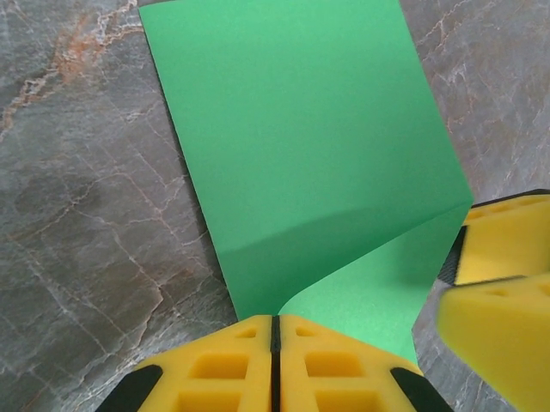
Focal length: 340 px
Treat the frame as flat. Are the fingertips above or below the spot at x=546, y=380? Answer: above
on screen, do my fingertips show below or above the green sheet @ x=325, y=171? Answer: below
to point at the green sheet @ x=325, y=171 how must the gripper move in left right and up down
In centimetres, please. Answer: right by 2 and up by 3
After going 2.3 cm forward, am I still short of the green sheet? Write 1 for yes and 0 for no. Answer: 1
